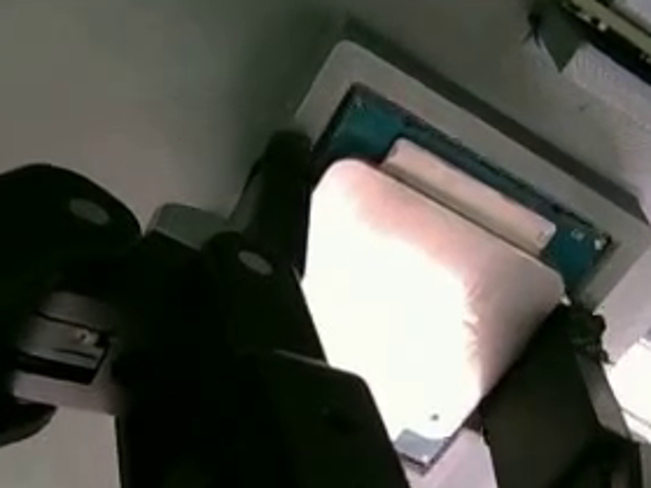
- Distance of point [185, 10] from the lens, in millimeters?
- 148 millimeters.
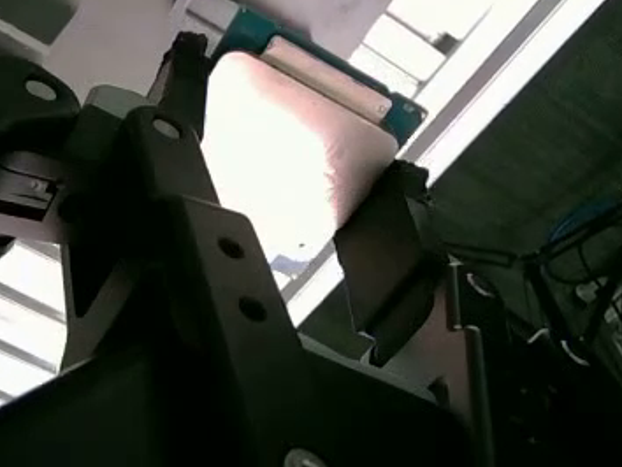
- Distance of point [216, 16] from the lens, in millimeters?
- 270 millimeters.
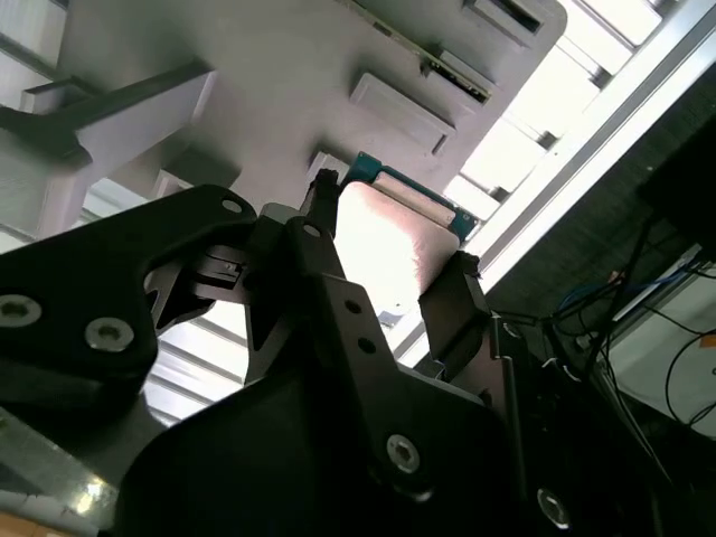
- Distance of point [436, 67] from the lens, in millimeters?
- 211 millimeters.
